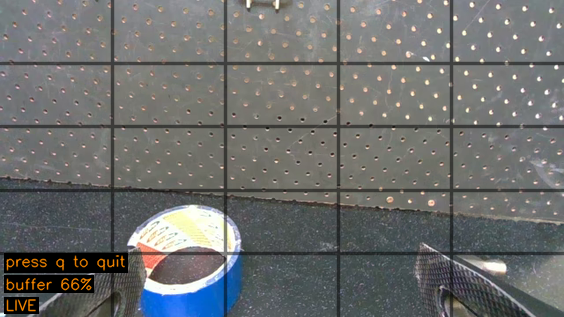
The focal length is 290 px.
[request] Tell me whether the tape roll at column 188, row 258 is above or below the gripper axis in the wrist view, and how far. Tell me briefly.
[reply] I'd say 140 mm down.
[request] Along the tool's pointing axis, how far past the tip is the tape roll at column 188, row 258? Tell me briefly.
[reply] That'd be 125 mm.
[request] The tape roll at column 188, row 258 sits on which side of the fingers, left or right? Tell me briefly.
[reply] I'd say left.
